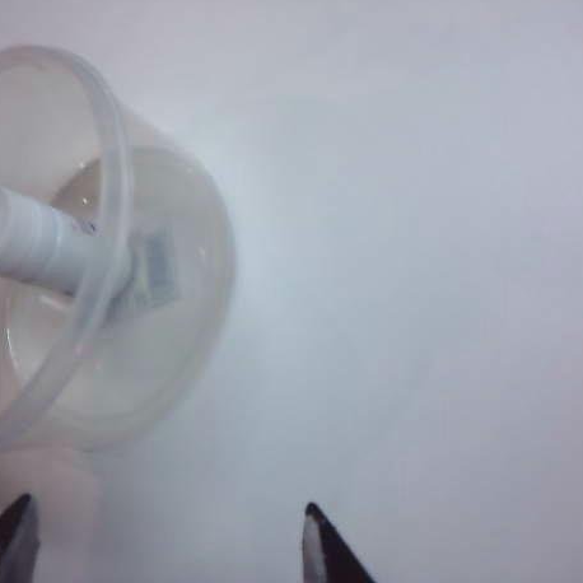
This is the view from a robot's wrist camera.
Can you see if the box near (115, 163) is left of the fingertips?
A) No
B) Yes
B) Yes
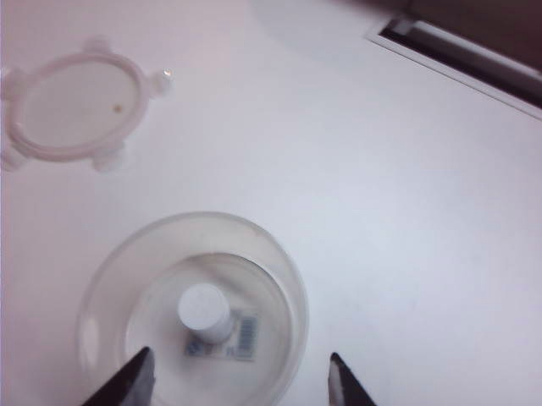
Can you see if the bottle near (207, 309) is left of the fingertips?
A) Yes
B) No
A) Yes
